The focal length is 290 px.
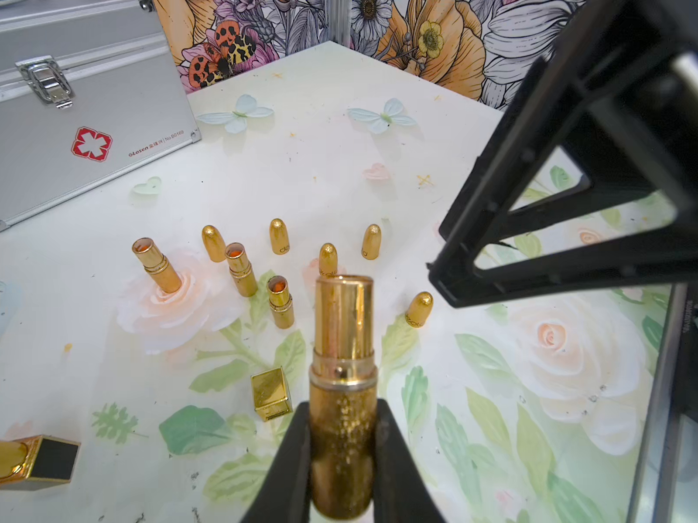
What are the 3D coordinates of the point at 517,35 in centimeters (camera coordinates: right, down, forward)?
(29.5, -37.0, 50.6)

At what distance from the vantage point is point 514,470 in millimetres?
225

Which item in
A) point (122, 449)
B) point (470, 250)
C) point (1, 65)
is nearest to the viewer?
point (470, 250)

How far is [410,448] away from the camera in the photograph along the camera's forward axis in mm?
228

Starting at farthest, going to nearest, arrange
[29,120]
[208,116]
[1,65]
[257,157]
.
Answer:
[208,116]
[257,157]
[29,120]
[1,65]

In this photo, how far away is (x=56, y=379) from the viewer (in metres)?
0.242

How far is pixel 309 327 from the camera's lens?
0.279 meters

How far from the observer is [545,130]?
75 millimetres

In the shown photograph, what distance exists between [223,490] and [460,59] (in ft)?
2.390

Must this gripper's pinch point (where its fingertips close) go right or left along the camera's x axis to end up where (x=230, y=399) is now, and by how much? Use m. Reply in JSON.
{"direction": "left", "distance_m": 0.095}

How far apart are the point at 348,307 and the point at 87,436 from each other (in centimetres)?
26.6

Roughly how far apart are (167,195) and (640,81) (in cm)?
42.6

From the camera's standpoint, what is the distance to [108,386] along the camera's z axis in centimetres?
24.1

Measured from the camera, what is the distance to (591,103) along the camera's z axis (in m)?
0.068

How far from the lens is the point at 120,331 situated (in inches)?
10.53

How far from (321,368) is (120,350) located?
26.5 cm

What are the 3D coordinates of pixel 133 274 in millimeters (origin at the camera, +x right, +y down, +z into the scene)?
(-223, 12, 302)

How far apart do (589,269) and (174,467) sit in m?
0.270

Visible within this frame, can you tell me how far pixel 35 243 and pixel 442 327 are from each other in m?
0.440

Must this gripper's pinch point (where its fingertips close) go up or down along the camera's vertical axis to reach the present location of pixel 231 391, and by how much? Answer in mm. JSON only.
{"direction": "down", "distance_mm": 52}

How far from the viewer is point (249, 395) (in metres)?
0.244

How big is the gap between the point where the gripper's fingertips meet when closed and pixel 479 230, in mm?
72

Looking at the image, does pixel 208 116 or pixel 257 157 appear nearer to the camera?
pixel 257 157

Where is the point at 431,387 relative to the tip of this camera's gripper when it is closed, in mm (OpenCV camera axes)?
(71, 52, 157)

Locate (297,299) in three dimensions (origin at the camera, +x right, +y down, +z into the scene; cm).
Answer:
(-5.2, 3.5, 29.6)

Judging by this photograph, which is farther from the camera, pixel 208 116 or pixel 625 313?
pixel 208 116
